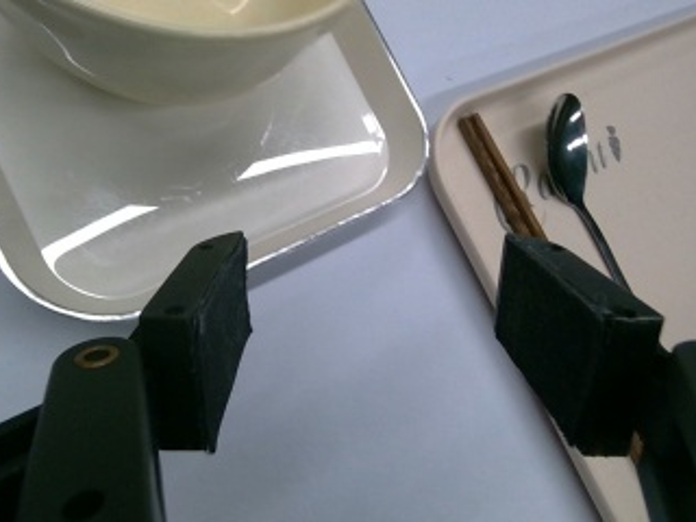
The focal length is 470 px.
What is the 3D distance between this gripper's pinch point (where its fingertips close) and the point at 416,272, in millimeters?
83

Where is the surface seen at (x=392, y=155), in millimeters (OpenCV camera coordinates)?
(18, -44, 196)

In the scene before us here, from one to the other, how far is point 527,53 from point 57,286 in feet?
0.79

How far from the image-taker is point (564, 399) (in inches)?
3.22

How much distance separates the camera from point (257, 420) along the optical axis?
0.15m

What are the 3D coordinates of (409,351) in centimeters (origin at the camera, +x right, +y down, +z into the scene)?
(2.4, 3.5, 18.3)

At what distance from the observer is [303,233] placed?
16.9 cm

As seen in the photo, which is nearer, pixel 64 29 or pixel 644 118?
pixel 64 29

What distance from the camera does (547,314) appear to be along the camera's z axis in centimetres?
8.8

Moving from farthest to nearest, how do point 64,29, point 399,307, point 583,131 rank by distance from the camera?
point 583,131 > point 399,307 > point 64,29

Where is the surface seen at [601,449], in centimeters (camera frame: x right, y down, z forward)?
(4.2, 3.1, 7.9)

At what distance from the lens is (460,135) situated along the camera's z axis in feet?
0.70

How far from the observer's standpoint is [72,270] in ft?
0.46

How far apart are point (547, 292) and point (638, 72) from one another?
258 millimetres

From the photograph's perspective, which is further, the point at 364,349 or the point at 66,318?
the point at 364,349

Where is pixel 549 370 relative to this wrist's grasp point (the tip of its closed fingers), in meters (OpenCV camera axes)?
(0.031, 0.018, -0.026)

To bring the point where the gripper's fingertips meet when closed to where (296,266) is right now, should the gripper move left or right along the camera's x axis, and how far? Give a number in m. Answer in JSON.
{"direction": "left", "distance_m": 0.023}

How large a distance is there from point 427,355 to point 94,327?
118mm

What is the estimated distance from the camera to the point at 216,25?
0.18 m

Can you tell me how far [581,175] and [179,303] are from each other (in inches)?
8.14

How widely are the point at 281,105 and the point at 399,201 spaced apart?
6.0cm

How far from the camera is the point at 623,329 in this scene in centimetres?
7.2

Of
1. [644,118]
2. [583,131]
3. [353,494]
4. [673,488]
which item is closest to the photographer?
[673,488]

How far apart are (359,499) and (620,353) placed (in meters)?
0.12

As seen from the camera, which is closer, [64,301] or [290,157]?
[64,301]

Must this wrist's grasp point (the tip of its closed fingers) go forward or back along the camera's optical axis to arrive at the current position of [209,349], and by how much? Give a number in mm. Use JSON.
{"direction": "back", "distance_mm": 35}

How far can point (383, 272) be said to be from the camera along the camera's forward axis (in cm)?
18.5
